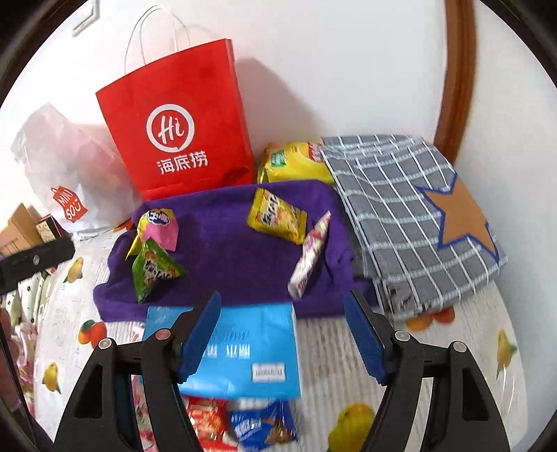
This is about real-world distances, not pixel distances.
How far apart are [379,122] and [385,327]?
0.462 m

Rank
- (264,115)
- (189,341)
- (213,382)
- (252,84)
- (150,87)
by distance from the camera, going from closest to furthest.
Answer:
1. (189,341)
2. (213,382)
3. (150,87)
4. (252,84)
5. (264,115)

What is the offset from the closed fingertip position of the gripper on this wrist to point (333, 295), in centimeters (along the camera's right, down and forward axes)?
(5.0, 2.2, 7.9)

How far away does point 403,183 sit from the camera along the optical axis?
1.060 feet

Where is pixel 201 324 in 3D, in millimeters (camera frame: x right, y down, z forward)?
(-36, 39, 84)

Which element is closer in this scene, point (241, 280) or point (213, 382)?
point (213, 382)

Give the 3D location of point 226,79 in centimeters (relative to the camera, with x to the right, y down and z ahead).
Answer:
(-7.5, -20.7, 22.0)

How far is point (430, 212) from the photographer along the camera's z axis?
0.288 m

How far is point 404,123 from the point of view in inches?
15.36

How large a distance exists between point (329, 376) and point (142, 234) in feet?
0.971

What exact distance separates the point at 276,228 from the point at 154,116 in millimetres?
255

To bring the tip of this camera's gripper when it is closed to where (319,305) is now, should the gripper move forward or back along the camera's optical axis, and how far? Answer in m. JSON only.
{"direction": "forward", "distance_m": 0.078}

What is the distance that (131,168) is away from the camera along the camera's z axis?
0.302 m

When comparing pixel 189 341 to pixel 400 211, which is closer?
pixel 189 341

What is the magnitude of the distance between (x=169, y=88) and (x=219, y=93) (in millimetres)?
77

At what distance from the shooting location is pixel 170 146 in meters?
0.288

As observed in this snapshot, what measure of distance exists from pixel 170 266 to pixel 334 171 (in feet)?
0.872

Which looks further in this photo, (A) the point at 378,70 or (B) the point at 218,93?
(A) the point at 378,70

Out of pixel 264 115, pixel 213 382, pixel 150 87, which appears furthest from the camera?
pixel 264 115

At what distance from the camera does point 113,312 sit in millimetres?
209

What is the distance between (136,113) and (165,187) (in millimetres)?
151

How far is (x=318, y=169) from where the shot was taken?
36.2 centimetres

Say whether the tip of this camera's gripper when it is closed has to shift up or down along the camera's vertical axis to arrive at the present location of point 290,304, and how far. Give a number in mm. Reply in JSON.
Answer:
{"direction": "down", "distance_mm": 24}

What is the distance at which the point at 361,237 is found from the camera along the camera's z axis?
24.5cm

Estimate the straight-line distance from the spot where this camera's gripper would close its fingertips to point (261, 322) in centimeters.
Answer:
5.9

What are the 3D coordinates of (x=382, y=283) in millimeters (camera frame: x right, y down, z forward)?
(107, 51, 210)

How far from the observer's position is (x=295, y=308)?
0.205 meters
